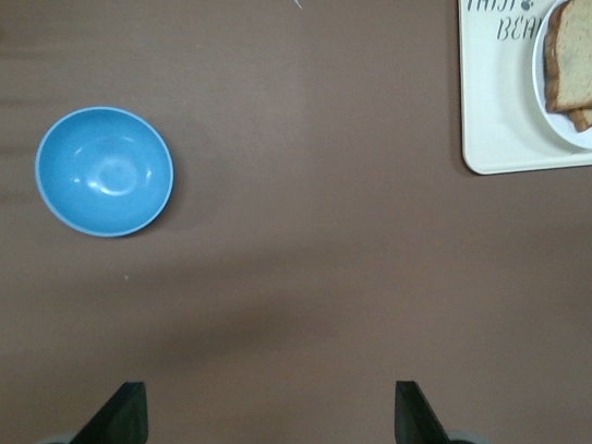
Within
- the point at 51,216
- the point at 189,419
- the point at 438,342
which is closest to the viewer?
the point at 51,216

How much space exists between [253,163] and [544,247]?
446 millimetres

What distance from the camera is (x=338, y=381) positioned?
57.4 cm

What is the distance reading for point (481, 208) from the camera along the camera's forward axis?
0.59 meters

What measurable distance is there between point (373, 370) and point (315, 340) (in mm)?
97

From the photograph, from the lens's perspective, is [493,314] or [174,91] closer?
[174,91]

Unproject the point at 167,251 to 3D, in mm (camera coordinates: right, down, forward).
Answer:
(-155, 36, 510)

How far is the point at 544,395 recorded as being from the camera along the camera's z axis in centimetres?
64.8

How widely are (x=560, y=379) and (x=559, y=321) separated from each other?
9.6cm

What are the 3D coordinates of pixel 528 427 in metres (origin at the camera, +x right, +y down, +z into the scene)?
(0.366, 0.323, 0.648)

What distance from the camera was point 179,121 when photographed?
0.50 m

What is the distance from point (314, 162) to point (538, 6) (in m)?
0.38

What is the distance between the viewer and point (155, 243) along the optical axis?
1.661 feet

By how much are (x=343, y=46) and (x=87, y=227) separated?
14.53 inches

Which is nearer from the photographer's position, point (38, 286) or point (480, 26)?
point (38, 286)

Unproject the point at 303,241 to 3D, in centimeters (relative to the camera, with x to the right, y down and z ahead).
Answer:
(1.0, 2.5, 54.4)

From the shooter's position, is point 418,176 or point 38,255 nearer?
point 38,255

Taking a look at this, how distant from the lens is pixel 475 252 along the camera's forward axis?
0.60 metres

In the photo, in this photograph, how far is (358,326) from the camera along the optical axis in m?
0.57

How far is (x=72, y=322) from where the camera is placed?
1.626 ft

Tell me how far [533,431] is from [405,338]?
0.29 metres

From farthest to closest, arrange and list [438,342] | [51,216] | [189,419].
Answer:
[438,342]
[189,419]
[51,216]

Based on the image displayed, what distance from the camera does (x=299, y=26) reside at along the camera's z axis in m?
0.52
